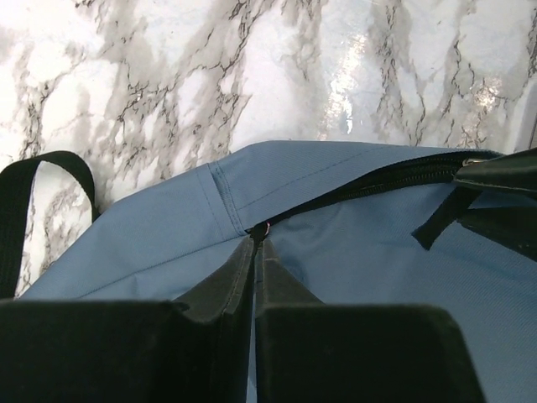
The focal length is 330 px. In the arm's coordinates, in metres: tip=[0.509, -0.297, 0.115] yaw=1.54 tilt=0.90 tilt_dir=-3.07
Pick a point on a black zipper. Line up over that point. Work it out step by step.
Black zipper: at (430, 170)
Spot straight below the gripper: (274, 235)
Offset right in the picture ≈ 0.087 m
Offset up in the picture ≈ 0.038 m
Picture right, in the arm's axes = (cos(yaw), sin(yaw)) = (cos(1.54), sin(1.54)) = (0.031, 1.000)
Picture up, in the arm's axes = (-sin(yaw), cos(yaw)) = (-1.000, 0.031)
Move = offset right × picture right + offset up × picture up = 0.087 × (0.031, 1.000) + 0.038 × (-1.000, 0.031) = (-0.035, 0.088) m
New position = tip + move = (0.509, -0.297) + (-0.035, 0.088) = (0.474, -0.209) m
Length of the move = √((-0.035)² + 0.088²) = 0.095 m
Lined up already (within 0.02 m)? 0.095 ≥ 0.02, so no
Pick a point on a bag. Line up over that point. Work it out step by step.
Bag: at (372, 222)
Spot straight below the gripper: (274, 235)
Offset right in the picture ≈ 0.062 m
Offset up in the picture ≈ 0.009 m
Picture right, in the arm's axes = (cos(yaw), sin(yaw)) = (cos(1.54), sin(1.54)) = (0.031, 1.000)
Picture up, in the arm's axes = (-sin(yaw), cos(yaw)) = (-1.000, 0.031)
Move = offset right × picture right + offset up × picture up = 0.062 × (0.031, 1.000) + 0.009 × (-1.000, 0.031) = (-0.007, 0.062) m
New position = tip + move = (0.509, -0.297) + (-0.007, 0.062) = (0.502, -0.235) m
Length of the move = √((-0.007)² + 0.062²) = 0.062 m
Lined up already (within 0.02 m)? 0.062 ≥ 0.02, so no
